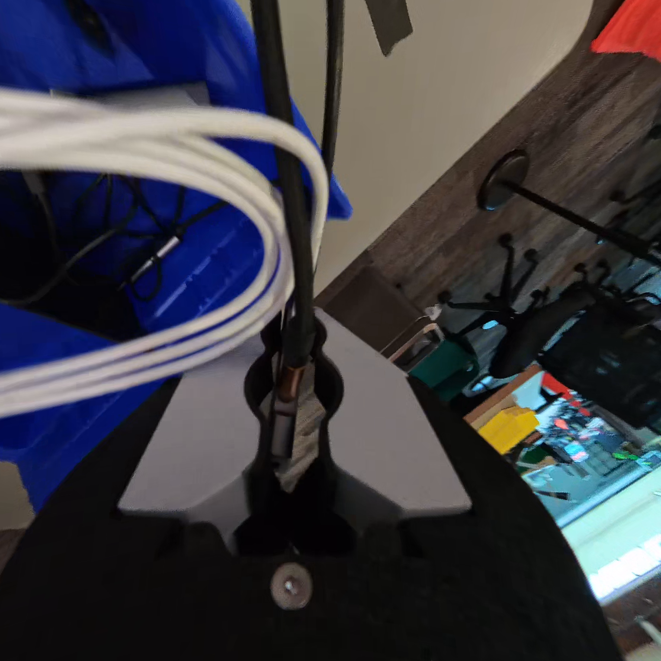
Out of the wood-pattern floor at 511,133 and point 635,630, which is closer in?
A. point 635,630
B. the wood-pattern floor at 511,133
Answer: B
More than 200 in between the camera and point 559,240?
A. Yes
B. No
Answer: B
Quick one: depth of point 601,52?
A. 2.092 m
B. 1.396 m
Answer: B
